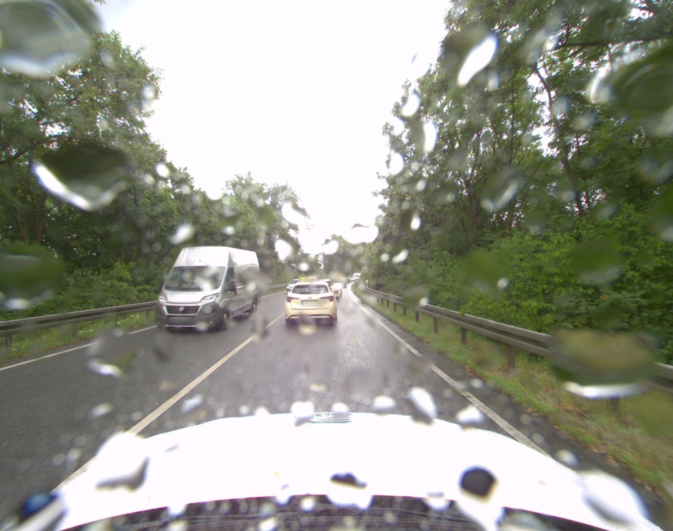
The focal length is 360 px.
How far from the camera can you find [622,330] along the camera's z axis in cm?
615

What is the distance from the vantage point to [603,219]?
9187 mm

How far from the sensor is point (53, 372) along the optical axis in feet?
18.6

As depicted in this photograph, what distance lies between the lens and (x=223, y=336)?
30.9ft

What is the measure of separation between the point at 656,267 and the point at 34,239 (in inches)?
806

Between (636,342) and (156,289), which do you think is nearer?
(636,342)

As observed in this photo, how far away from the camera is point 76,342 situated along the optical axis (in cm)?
875

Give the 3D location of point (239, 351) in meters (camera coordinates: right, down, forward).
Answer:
(-2.07, 1.81, 7.39)

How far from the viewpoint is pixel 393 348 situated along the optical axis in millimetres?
7673

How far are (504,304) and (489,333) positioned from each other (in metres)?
2.66

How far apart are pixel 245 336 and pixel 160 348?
223 centimetres

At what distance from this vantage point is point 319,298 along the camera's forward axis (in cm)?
1118

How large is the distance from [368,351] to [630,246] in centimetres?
557

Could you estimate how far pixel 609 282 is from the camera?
7.39 m

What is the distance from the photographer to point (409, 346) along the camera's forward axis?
7737mm

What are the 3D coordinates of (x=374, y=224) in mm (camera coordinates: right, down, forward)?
(4002, -4355, 39421)

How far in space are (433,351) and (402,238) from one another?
68.5 feet

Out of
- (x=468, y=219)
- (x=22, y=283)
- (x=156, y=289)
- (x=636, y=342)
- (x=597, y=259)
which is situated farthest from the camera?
(x=156, y=289)

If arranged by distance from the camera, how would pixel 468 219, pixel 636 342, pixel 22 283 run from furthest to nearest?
pixel 468 219
pixel 22 283
pixel 636 342

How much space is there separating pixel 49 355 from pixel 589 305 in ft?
34.3

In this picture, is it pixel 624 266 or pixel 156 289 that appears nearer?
pixel 624 266

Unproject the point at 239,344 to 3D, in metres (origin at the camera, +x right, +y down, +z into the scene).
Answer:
(-2.28, 1.82, 8.18)
